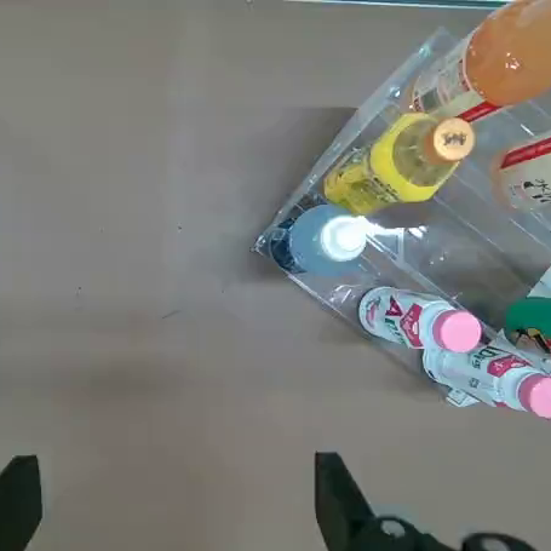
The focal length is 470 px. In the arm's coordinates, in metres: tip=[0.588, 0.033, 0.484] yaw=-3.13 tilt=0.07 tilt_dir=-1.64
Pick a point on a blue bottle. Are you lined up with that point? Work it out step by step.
Blue bottle: pixel (317, 242)
Spot straight below the gripper: (200, 316)
Gap right in the picture ~ 0.108 m
Gap up in the picture ~ 0.085 m
Picture right, in the arm's axes = (cos(yaw), sin(yaw)) = (cos(-3.13), sin(-3.13)) = (-1.000, -0.012)
Picture up, in the arm's axes = (-sin(yaw), cos(yaw)) = (0.012, -1.000)
Move = gap right * picture right + gap up * picture up = 0.108 * (-1.000, -0.012) + 0.085 * (0.012, -1.000) = (-0.107, -0.086) m
New position = tip + move = (0.588, 0.033) + (-0.107, -0.086) = (0.481, -0.053) m
Length of the move = sqrt((-0.107)**2 + (-0.086)**2) = 0.137 m
Lined up (within 0.02 m)? 0.137 >= 0.02, so no
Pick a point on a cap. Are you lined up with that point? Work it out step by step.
Cap: pixel (457, 332)
Spot straight below the gripper: (200, 316)
Gap right in the picture ~ 0.243 m
Gap up in the picture ~ 0.001 m
Picture right, in the arm's axes = (cos(yaw), sin(yaw)) = (cos(-3.13), sin(-3.13)) = (-1.000, -0.012)
Picture up, in the arm's axes = (-sin(yaw), cos(yaw)) = (0.012, -1.000)
Move = gap right * picture right + gap up * picture up = 0.243 * (-1.000, -0.012) + 0.001 * (0.012, -1.000) = (-0.243, -0.004) m
New position = tip + move = (0.588, 0.033) + (-0.243, -0.004) = (0.345, 0.029) m
Length of the move = sqrt((-0.243)**2 + (-0.004)**2) = 0.243 m
Lined up (within 0.02 m)? 0.243 >= 0.02, so no
